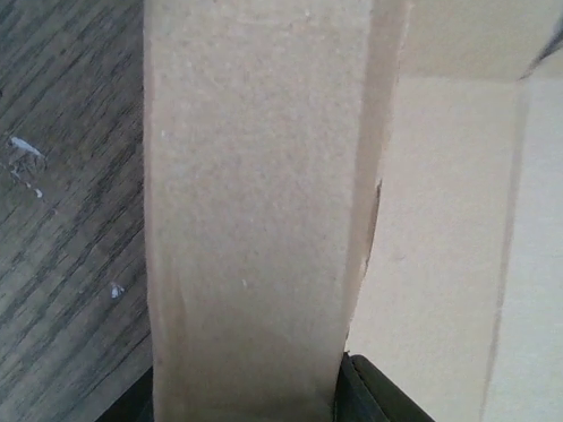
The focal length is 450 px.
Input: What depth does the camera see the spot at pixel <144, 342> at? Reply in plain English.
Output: The spot at pixel <144, 342> sits about 18.0 cm away.
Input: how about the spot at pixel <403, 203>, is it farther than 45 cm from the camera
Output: Nope.
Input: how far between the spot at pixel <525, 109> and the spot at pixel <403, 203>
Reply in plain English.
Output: Around 7.0 cm, point to point.
